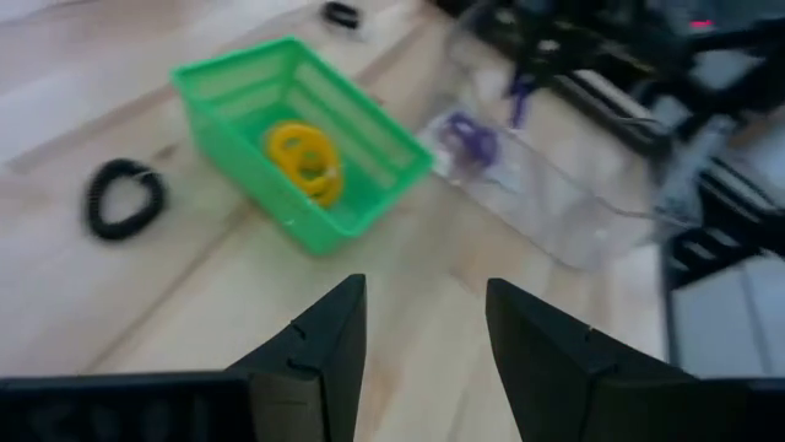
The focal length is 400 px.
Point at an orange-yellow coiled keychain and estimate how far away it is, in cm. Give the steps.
Pixel: (301, 151)
Endpoints: (277, 126), (341, 190)
Span in pixels = sqrt((341 - 277)^2 + (190 - 126)^2) = 91 px
Actual span ≈ 6.7 cm
Distance from the camera = focal length * actual span / span in pixels = 400 * 6.7 / 91 = 29.5 cm
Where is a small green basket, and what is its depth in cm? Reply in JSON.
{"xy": [268, 85], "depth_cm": 32.7}
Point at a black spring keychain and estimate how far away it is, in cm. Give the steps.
Pixel: (120, 167)
Endpoints: (90, 230), (151, 169)
Span in pixels = sqrt((151 - 90)^2 + (230 - 169)^2) = 86 px
Actual span ≈ 5.3 cm
Distance from the camera = focal length * actual span / span in pixels = 400 * 5.3 / 86 = 24.7 cm
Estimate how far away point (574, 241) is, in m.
0.407
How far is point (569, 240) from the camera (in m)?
0.409
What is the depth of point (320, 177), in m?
0.303
